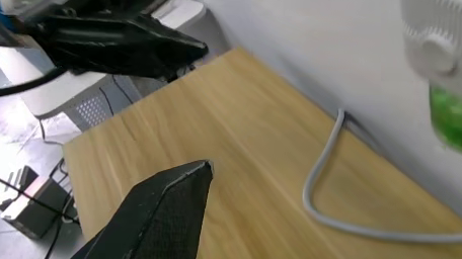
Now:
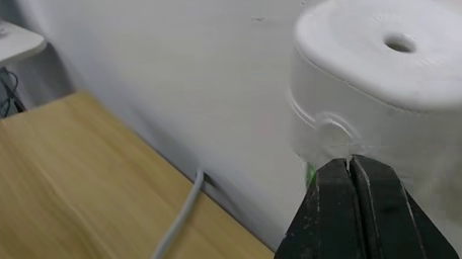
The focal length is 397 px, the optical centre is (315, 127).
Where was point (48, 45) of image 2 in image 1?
[206, 10]
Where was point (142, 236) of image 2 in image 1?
[296, 165]
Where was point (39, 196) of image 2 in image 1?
[215, 135]
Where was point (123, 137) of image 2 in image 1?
[273, 83]
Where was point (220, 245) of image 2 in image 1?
[362, 173]
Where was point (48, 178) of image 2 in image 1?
[220, 121]
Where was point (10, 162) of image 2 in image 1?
[193, 109]
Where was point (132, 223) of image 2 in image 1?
[287, 155]
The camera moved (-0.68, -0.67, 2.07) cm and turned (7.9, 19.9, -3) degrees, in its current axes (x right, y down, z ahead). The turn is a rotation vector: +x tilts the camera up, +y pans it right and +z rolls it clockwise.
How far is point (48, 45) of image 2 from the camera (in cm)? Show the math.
Match in image 1: (206, 10)
Lens distortion: too large to triangulate
Depth by eye ≈ 75.9 cm
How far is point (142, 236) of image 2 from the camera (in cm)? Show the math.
Match in image 1: (296, 165)
Lens distortion: small
With the camera's turn undone = (296, 165) rotated by (-7.9, -19.9, 3) degrees = (143, 222)
Disparity in y = 222 - 236 = -14 px
Pixels from centre = 222 - 127 = 95 px
Depth = (focal length × move down - pixels from centre × move ahead) / disparity = (397 × (-0.67) - 95 × 2.07) / (-14) = (-265.99 - 196.65) / (-14) = -462.64 / (-14) = 33.0 cm
